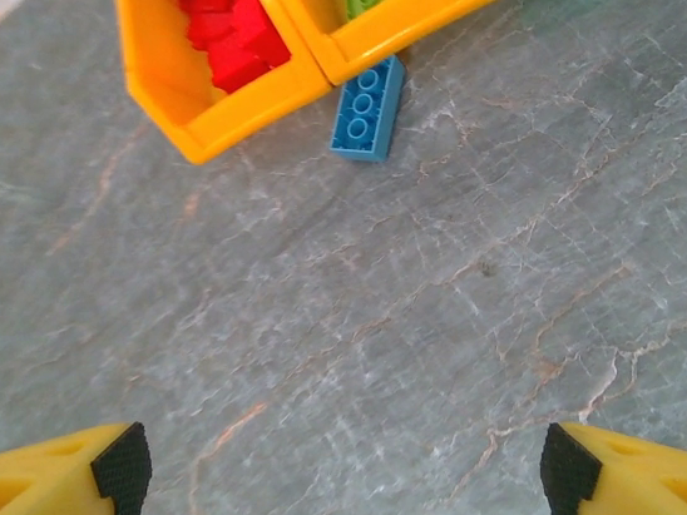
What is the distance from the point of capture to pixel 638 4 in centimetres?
26.5

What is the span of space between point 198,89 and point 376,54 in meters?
0.158

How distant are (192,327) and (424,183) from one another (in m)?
0.207

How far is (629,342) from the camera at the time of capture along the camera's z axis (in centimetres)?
24.6

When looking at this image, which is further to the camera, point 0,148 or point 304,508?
point 0,148

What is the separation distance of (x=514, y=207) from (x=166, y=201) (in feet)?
0.910

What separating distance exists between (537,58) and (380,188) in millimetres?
119

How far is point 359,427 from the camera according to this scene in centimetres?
30.5

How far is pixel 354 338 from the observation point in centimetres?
31.5

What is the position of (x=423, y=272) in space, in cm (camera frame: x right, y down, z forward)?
(4.9, 0.9, 30.0)

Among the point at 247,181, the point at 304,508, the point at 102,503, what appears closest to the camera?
the point at 102,503

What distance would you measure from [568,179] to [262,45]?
215 millimetres

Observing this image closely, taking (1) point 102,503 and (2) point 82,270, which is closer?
(1) point 102,503

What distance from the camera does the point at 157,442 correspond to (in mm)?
378

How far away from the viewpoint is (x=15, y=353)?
1.560 ft

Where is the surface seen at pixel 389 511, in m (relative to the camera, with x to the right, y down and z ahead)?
(0.027, 0.152, 0.290)

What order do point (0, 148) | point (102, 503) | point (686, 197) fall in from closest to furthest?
point (102, 503), point (686, 197), point (0, 148)

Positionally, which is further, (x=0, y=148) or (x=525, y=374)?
(x=0, y=148)

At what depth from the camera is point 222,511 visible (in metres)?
0.343

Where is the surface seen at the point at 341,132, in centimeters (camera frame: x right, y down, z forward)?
(-0.1, -8.0, 31.5)

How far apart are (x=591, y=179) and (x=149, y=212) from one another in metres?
0.334

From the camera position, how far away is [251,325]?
0.353 meters

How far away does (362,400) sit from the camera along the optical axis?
0.306 meters
